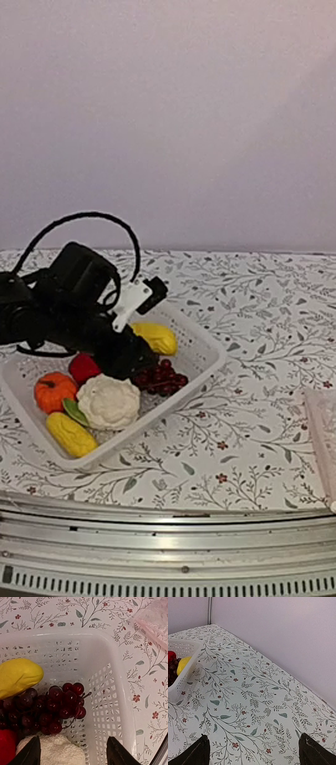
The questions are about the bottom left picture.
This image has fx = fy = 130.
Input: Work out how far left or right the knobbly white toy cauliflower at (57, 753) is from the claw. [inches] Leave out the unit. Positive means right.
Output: -0.9
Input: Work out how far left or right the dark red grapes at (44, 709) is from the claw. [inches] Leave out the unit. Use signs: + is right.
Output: -1.7
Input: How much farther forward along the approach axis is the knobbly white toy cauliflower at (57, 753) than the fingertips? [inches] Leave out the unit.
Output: 1.4
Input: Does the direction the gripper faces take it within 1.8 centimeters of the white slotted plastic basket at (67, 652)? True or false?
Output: False
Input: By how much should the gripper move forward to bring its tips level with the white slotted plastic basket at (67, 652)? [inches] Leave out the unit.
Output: 5.2
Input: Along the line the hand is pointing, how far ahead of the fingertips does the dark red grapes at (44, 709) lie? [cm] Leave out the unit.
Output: 8.7
